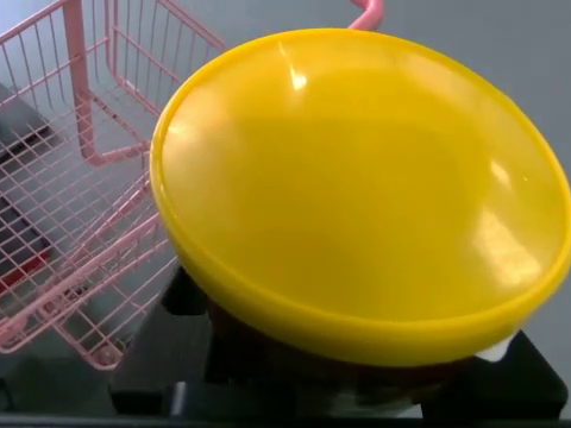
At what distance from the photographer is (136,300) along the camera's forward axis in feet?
3.541

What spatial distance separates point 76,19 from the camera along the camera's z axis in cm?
59.9

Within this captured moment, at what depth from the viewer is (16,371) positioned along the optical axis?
36.94 inches

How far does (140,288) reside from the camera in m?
1.082

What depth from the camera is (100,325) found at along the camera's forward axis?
1026 millimetres

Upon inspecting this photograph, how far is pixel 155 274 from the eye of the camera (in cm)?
111.0

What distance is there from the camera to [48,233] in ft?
3.519
